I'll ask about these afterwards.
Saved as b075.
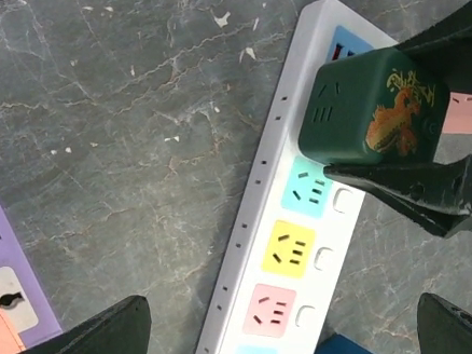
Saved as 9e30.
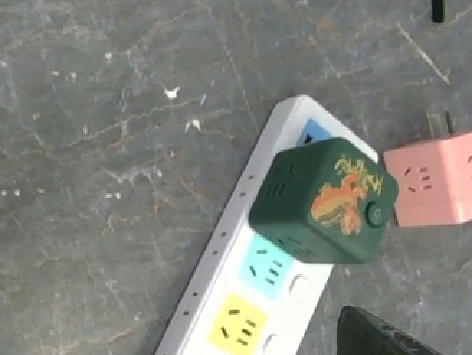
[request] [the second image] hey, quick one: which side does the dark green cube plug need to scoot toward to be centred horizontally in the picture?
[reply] left
